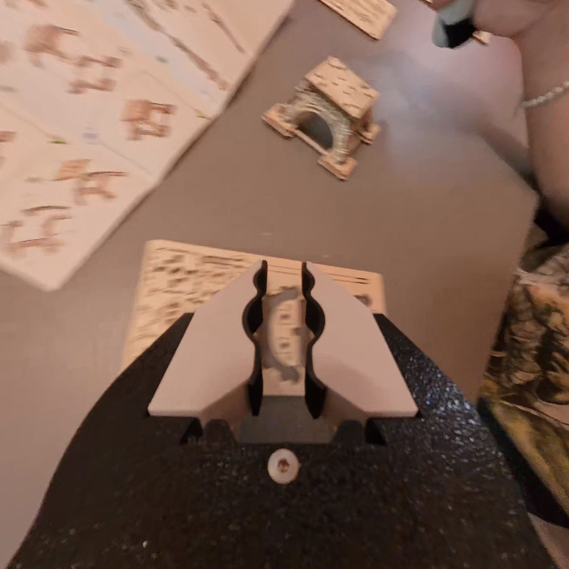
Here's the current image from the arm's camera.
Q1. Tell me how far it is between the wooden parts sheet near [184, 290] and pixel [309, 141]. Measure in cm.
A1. About 16.5 cm.

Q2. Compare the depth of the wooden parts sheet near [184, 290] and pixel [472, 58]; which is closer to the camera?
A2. The wooden parts sheet near [184, 290] is closest.

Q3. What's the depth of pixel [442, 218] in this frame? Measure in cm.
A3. I'd say 24.7 cm.

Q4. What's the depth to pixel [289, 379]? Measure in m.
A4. About 0.159 m from the camera.

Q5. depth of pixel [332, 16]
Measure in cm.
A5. It's 30.2 cm away.

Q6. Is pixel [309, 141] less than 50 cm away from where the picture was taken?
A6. yes

